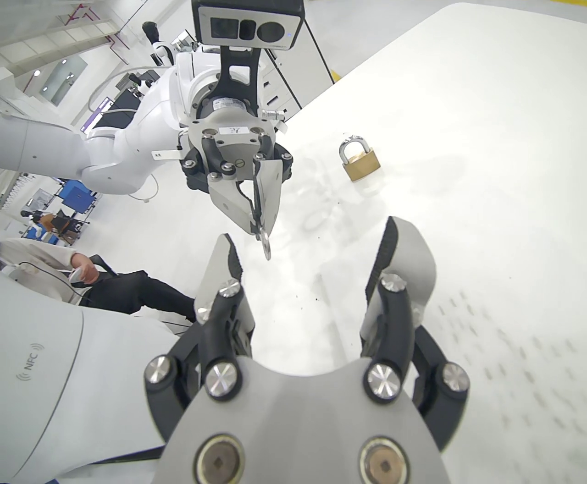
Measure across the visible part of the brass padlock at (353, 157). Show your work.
Real size ≈ 4.1 cm
Edges: (343, 164), (371, 148)
Apparent size = √((371 − 343)² + (164 − 148)²) = 32 px
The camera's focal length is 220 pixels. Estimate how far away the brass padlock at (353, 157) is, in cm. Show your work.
Depth = focal length × real size / apparent size = 220 × 4.1 / 32 = 28.2 cm
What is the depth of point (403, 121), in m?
0.331
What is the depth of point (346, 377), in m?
0.057
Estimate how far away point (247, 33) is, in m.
0.136
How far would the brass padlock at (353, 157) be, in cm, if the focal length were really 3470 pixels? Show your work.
Depth = focal length × real size / apparent size = 3470 × 4.1 / 32 = 444.6 cm
